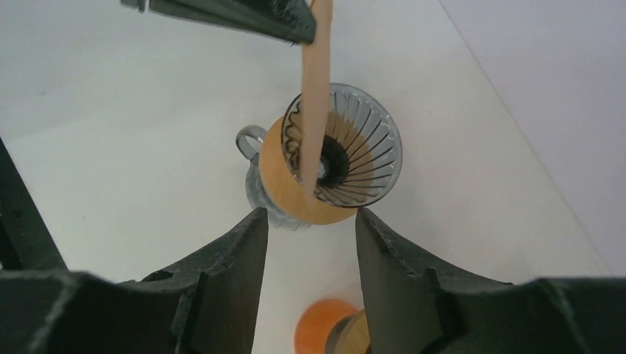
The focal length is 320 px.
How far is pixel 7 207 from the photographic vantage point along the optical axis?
312 mm

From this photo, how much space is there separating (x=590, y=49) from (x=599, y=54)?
0.048ft

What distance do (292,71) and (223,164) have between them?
6.74 inches

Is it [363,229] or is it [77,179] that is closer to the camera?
[363,229]

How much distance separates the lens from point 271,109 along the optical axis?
42.9cm

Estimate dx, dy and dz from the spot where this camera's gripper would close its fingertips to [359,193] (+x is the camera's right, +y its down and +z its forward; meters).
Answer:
(0.040, -0.002, 0.131)

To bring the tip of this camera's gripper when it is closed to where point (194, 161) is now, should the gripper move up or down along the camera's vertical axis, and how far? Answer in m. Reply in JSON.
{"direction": "up", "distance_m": 0.035}

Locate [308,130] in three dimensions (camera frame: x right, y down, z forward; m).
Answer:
(-0.004, -0.026, 0.180)

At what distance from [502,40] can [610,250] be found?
1.381ft

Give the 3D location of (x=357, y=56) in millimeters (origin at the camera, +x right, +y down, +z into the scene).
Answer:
(67, -192, 506)

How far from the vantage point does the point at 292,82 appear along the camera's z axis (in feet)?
1.483

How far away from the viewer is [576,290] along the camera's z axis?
0.032m

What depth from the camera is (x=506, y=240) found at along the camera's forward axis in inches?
20.07

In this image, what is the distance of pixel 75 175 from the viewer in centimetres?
33.3

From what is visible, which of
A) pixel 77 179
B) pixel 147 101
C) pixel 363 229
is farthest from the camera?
pixel 147 101

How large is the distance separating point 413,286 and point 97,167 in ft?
1.239

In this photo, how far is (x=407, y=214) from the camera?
0.460 metres

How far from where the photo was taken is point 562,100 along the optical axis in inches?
20.46

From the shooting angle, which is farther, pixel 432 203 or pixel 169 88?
pixel 432 203

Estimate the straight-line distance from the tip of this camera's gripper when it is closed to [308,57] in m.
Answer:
0.083

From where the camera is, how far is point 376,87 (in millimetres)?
503

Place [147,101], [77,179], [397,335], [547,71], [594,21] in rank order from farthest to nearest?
[547,71], [594,21], [147,101], [77,179], [397,335]

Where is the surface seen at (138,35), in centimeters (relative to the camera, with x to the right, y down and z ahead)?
(-22.2, -17.8, 39.4)

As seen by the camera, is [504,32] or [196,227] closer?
[196,227]

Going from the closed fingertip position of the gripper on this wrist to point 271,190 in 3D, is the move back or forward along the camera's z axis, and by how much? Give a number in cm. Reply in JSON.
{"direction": "forward", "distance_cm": 14.0}

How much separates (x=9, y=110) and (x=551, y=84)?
74.1 centimetres

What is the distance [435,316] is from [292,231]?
0.348 metres
